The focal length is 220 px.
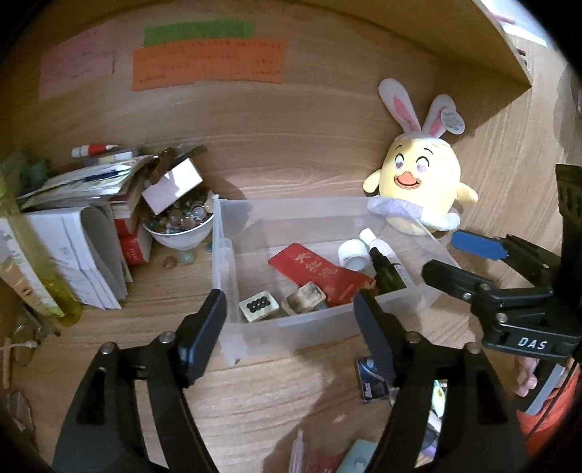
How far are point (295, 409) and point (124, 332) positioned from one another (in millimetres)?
192

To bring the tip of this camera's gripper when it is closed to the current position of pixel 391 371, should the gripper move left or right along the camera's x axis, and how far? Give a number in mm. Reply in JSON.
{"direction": "right", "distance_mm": 36}

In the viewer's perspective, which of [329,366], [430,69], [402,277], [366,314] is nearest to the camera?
[366,314]

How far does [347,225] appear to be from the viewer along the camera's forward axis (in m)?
0.322

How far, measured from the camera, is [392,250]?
32.3 centimetres

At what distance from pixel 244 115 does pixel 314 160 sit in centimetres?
14.0

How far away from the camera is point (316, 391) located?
0.543ft

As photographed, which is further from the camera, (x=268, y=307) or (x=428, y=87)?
(x=428, y=87)

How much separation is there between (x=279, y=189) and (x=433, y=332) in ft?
1.046

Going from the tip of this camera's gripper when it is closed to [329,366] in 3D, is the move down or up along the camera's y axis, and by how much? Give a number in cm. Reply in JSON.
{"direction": "down", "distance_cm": 9.1}

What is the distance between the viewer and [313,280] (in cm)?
25.5

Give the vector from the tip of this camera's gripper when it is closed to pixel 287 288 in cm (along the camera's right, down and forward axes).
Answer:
(-0.4, 2.7, 12.6)

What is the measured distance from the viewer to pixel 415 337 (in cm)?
7.0

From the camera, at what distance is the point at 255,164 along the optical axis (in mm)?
330

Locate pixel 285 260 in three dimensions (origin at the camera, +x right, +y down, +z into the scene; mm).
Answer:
(-7, 32, 282)

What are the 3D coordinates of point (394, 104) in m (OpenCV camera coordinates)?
(0.178, -0.225, 0.307)

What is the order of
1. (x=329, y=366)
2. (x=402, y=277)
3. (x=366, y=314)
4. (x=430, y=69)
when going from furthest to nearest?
1. (x=430, y=69)
2. (x=402, y=277)
3. (x=329, y=366)
4. (x=366, y=314)

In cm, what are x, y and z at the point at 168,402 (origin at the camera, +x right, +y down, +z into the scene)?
(-3.4, 4.6, 4.1)

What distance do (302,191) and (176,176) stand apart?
0.733 ft

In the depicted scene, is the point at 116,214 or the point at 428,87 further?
the point at 428,87

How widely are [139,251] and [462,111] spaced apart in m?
0.563

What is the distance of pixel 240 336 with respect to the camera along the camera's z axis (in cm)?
13.9

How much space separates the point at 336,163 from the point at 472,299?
1.077ft

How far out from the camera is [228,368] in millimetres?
175

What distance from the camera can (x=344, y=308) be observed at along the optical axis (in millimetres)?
157

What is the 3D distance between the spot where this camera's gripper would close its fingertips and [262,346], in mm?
76

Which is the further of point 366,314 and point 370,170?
point 370,170
